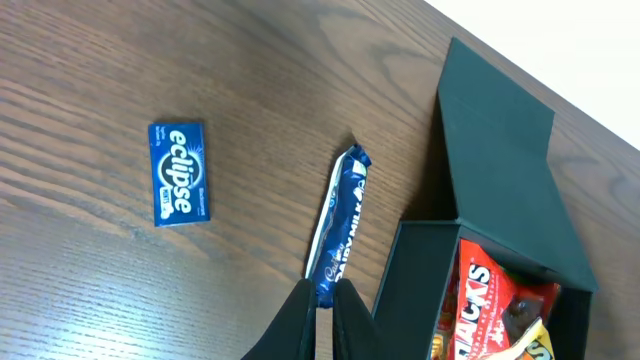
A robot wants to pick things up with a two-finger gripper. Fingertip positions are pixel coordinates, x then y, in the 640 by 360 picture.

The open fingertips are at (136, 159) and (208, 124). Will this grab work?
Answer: Yes

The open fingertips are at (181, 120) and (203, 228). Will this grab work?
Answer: Yes

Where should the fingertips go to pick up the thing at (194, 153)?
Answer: [[137, 177], [218, 173]]

